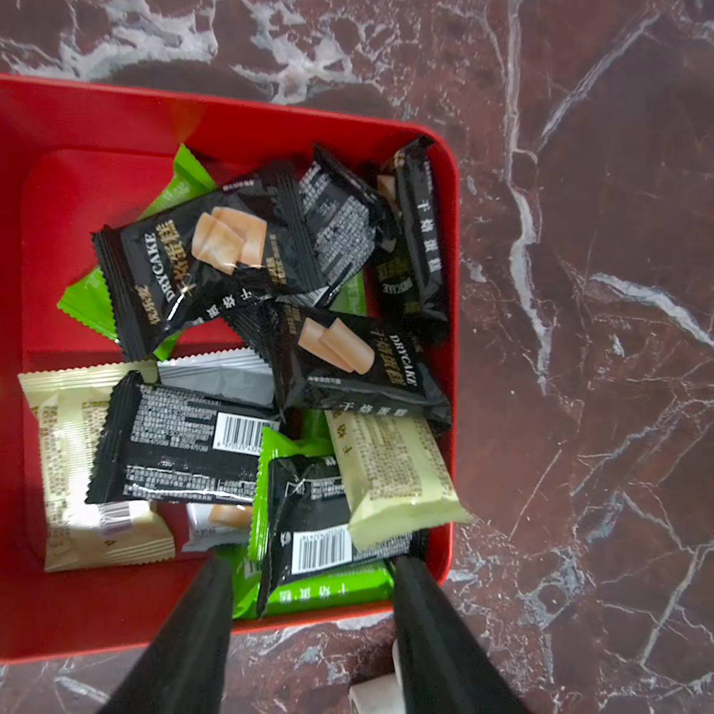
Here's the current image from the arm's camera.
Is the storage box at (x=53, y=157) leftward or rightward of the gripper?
left
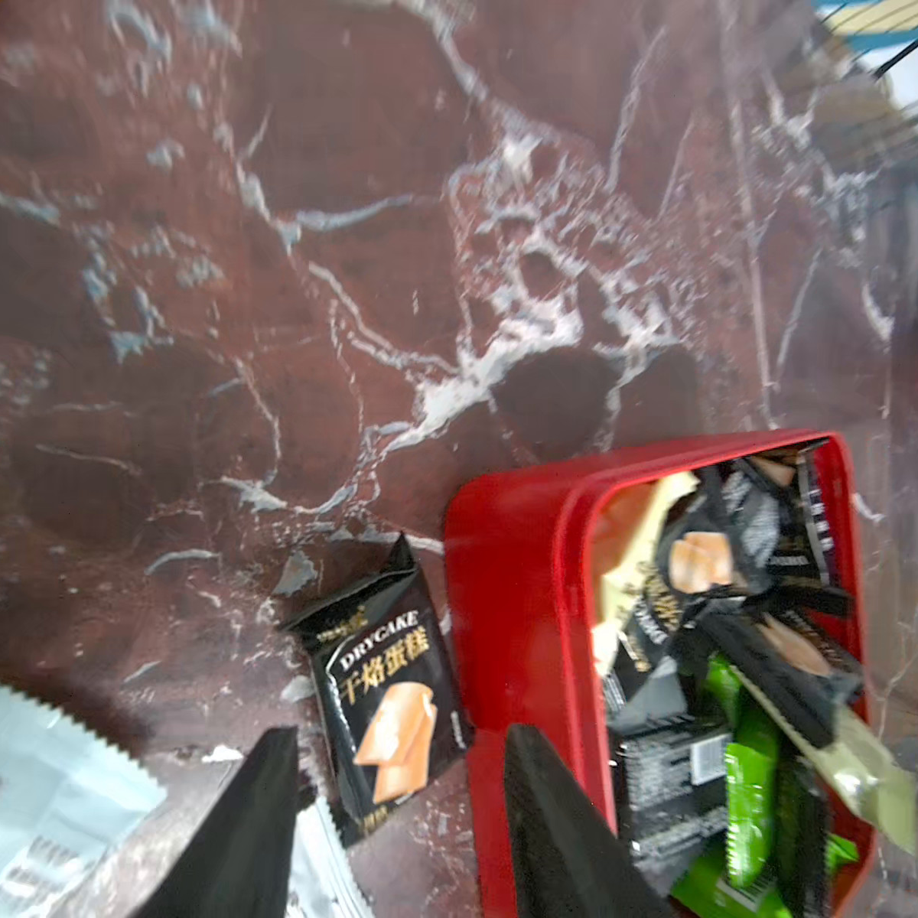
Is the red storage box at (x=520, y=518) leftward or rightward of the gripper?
right
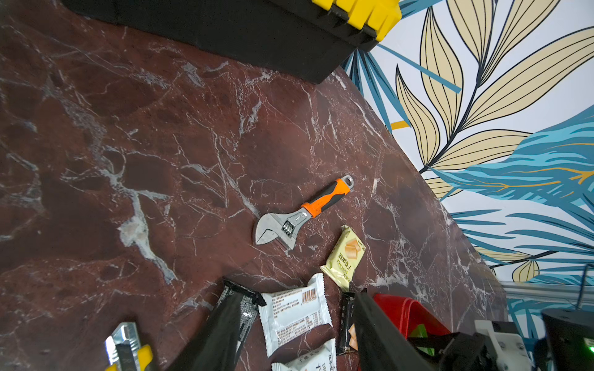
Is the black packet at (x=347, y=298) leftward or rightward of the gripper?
right
